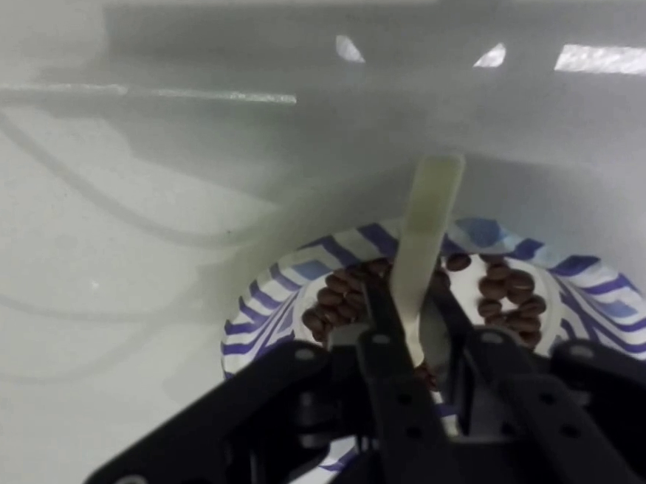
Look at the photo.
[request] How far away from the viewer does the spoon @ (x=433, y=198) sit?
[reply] 145 millimetres
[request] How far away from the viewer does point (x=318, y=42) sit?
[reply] 150 millimetres
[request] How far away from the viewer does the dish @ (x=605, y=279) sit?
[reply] 162 millimetres
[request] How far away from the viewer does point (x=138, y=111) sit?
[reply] 168 millimetres
